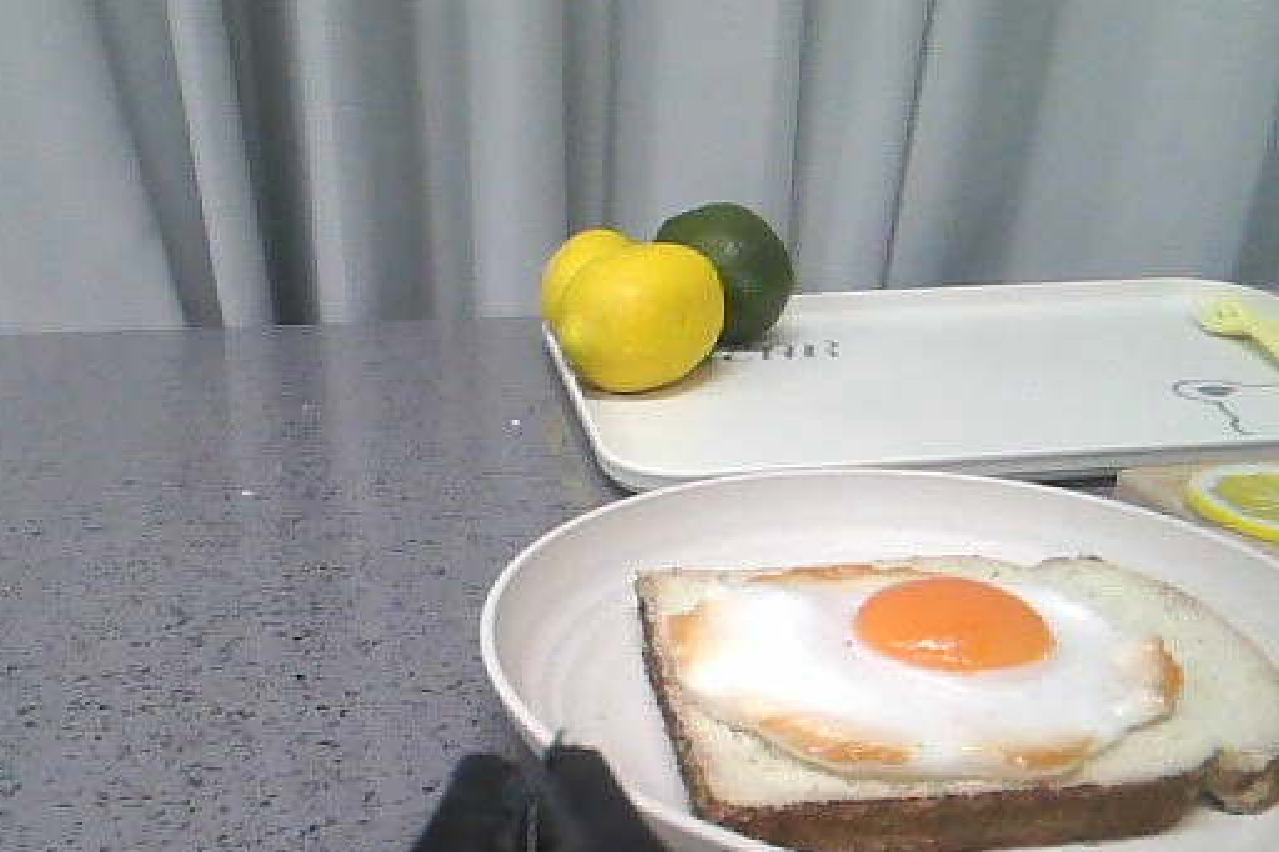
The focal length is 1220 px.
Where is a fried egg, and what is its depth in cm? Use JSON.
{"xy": [863, 668], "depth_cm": 26.4}
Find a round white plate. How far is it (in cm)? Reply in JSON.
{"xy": [558, 635], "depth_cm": 31.5}
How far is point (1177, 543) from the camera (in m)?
0.324
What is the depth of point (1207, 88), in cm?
72.4
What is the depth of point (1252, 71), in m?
0.719
